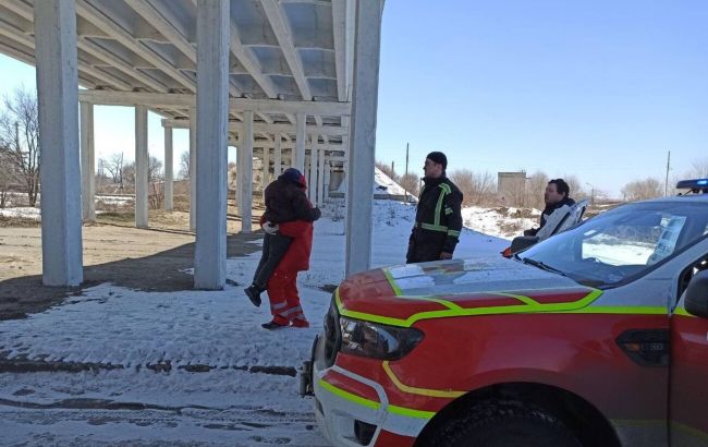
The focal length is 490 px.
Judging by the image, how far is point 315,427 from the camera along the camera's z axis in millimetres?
3400

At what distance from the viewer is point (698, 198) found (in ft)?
8.65

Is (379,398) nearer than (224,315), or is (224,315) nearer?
(379,398)

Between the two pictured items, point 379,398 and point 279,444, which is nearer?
point 379,398

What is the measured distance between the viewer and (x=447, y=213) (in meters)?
4.70

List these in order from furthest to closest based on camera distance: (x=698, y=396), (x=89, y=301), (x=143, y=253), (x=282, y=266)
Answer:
(x=143, y=253) → (x=89, y=301) → (x=282, y=266) → (x=698, y=396)

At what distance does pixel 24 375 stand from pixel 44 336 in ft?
2.64

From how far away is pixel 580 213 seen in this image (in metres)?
4.67

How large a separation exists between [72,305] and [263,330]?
8.91ft

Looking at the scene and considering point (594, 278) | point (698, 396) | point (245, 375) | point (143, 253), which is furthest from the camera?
point (143, 253)

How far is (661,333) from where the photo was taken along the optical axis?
191cm

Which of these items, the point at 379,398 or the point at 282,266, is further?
the point at 282,266

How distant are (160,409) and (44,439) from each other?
2.42ft

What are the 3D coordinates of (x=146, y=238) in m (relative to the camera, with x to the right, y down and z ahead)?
(-6.44, 0.46, 15.27)

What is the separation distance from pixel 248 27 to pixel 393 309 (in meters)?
11.8

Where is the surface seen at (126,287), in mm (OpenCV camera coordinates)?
(-3394, 952, 7352)

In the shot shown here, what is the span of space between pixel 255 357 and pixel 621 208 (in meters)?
3.24

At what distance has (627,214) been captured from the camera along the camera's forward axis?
9.75 ft

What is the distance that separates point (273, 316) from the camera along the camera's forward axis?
532 centimetres

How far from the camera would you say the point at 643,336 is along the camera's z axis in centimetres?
191

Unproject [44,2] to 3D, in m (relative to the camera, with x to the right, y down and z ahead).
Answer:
(-4.26, -3.04, 6.77)

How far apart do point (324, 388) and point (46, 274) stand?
6632 mm

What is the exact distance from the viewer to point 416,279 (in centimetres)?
258
